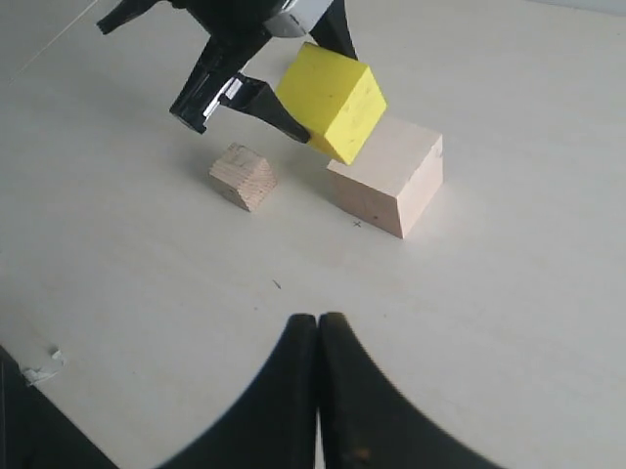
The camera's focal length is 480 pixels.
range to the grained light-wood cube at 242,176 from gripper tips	41.7 cm
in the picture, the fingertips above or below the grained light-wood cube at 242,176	below
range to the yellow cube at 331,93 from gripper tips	27.8 cm
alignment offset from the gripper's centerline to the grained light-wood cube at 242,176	7.2 cm left; 6.9 cm down
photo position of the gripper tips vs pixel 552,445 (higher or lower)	higher
